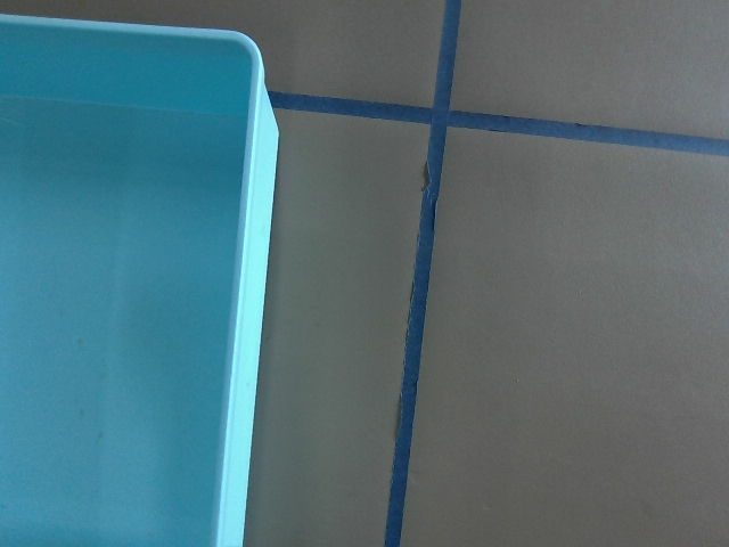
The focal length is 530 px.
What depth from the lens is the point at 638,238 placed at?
0.34 m

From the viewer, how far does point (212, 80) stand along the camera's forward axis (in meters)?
0.28

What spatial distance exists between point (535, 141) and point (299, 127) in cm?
15.1

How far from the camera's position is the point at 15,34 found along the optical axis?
0.24 meters

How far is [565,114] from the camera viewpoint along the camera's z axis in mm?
336

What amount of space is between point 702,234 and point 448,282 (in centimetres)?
16.5

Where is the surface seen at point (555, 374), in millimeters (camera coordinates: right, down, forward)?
(121, 66, 338)

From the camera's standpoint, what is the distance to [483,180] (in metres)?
0.34

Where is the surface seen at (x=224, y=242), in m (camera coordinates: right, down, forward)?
(-0.090, -0.019, 0.335)

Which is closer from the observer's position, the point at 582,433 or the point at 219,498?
the point at 219,498

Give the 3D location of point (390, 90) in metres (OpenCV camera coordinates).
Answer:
(0.015, -0.115, 0.336)

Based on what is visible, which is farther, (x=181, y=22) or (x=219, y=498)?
(x=181, y=22)

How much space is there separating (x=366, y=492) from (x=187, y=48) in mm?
276

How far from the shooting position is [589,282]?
337mm

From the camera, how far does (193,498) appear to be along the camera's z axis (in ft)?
1.11

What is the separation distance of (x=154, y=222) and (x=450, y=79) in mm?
209

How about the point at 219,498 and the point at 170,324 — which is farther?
the point at 170,324

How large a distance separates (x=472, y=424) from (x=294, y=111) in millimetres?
231

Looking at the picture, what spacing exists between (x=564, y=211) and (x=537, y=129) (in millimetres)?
55

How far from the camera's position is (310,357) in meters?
0.34

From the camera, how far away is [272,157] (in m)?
0.31
